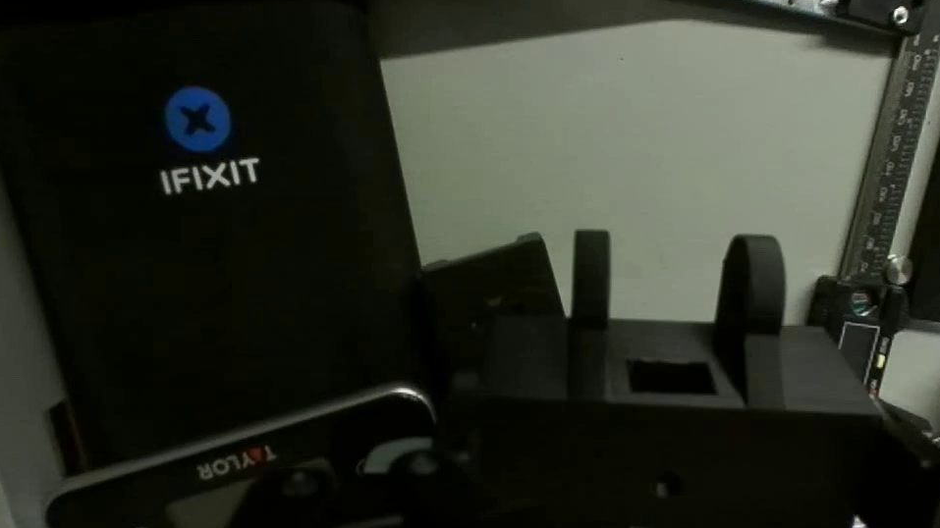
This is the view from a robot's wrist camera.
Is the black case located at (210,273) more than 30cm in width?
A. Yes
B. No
B
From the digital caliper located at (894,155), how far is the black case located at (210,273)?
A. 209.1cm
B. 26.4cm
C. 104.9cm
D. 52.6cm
B
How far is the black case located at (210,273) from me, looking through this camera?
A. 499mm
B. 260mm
B
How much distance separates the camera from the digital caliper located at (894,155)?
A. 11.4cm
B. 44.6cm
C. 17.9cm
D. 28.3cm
D
